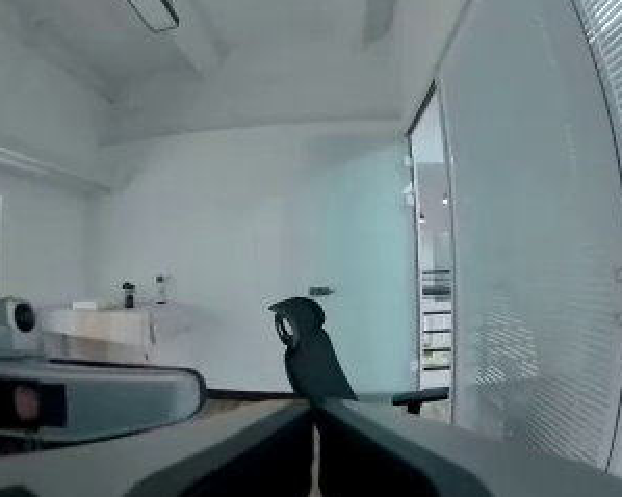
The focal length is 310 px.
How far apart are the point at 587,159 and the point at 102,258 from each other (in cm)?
372.1

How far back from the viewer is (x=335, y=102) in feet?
9.22

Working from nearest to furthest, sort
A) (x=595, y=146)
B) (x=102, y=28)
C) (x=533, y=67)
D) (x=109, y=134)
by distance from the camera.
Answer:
(x=595, y=146), (x=533, y=67), (x=102, y=28), (x=109, y=134)

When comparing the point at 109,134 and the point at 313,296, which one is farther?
the point at 109,134

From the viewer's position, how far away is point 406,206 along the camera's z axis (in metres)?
2.67

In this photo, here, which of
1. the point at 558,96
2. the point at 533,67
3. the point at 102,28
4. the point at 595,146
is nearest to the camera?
the point at 595,146

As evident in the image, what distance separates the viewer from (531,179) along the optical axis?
0.89 metres

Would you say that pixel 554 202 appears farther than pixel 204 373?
No

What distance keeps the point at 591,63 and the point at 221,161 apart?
282.9 centimetres

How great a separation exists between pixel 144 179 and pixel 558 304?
11.118ft

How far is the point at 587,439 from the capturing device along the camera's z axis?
56.4 centimetres

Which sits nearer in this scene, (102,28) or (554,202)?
(554,202)

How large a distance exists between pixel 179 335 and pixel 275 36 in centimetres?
310.4

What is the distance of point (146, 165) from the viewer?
2.97m

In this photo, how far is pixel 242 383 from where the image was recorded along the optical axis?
272.9 centimetres

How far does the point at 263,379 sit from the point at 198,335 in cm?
72.7

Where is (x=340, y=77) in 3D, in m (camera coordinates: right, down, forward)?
(0.273, -1.673, 2.830)

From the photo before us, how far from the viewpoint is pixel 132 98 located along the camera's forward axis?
3067 mm

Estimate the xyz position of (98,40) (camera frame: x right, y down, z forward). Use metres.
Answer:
(-2.061, -1.996, 2.373)

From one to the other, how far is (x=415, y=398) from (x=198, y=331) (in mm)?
2153

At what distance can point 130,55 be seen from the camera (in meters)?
2.68

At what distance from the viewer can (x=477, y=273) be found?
1.34 m

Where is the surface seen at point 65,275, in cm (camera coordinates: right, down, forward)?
(-245.9, 26.5, 269.2)
